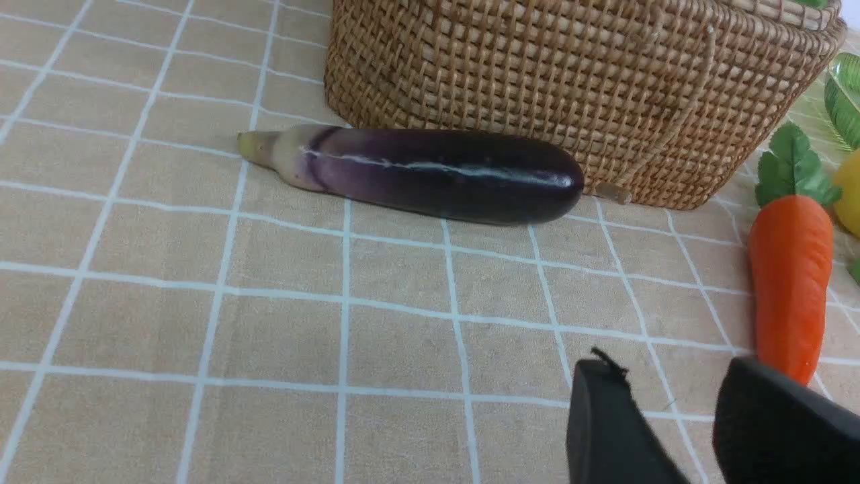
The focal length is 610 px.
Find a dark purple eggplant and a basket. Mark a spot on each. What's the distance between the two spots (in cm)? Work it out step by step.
Dark purple eggplant: at (479, 177), depth: about 28.9 cm
Basket: at (655, 85), depth: about 28.7 cm
Offset across the image: about 9.3 cm
Depth offset = 28.9 - 28.7 = 0.2 cm
Straight-line distance = sqrt(offset across the image^2 + depth offset^2) = sqrt(9.3^2 + 0.2^2) = 9.3 cm
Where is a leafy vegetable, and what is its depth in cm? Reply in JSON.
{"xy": [793, 175], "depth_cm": 38.0}
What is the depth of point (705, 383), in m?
0.300
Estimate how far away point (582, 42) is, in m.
0.268
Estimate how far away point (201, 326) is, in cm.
23.2
